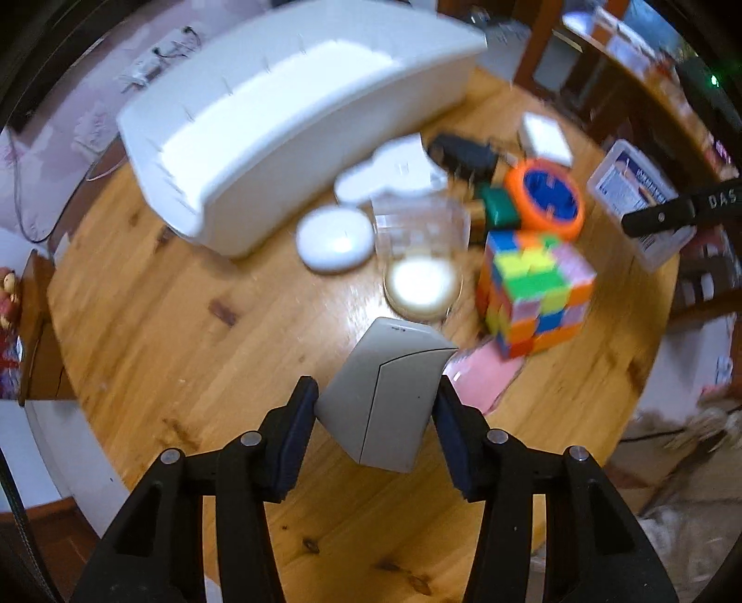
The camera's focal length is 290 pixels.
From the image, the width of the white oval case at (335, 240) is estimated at 54 mm.
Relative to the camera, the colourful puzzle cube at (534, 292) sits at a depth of 139 mm.
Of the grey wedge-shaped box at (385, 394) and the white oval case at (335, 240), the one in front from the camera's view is the grey wedge-shaped box.
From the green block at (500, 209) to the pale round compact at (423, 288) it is 77 mm.
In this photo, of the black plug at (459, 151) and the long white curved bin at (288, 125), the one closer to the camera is the long white curved bin.
